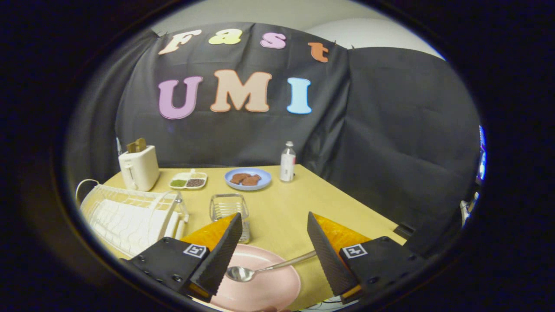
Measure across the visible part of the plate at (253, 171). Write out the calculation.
Physical span: about 20.1 cm
Opposite edges: (225, 179), (271, 179)
Apparent span = 271 - 225 = 46 px
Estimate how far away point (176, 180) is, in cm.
48.4
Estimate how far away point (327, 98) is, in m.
0.897
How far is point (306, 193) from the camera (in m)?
0.535
